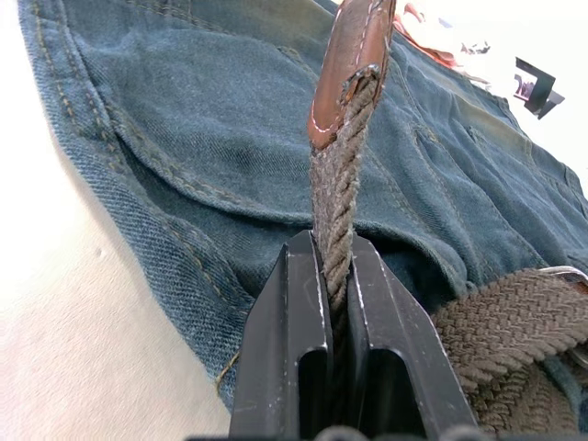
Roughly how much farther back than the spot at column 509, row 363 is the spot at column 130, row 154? 0.030 metres
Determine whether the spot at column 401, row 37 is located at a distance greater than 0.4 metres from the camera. Yes
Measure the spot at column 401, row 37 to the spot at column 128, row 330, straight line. 0.522 metres
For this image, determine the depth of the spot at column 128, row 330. 0.091 metres
